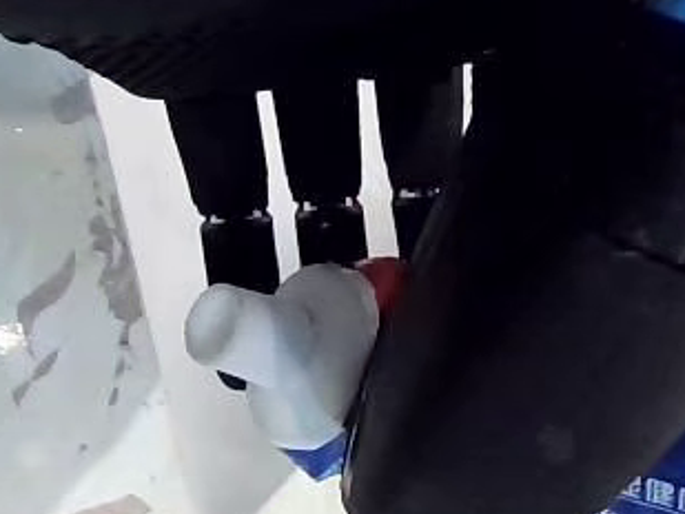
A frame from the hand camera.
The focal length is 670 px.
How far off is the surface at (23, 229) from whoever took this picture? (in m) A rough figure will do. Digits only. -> 0.21
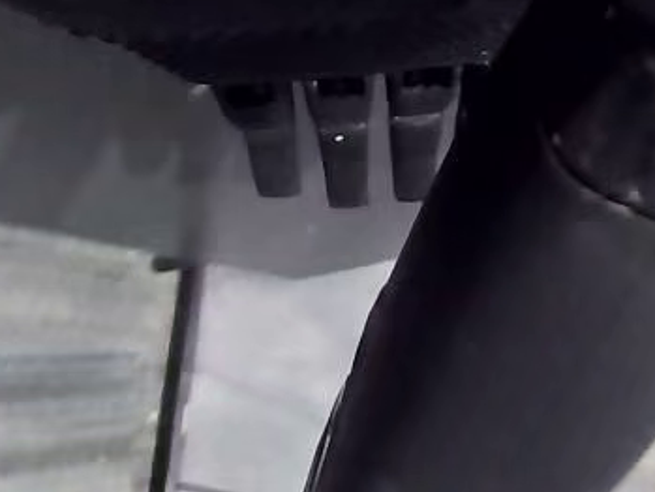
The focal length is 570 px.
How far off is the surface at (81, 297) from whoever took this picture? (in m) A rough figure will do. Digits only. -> 0.80
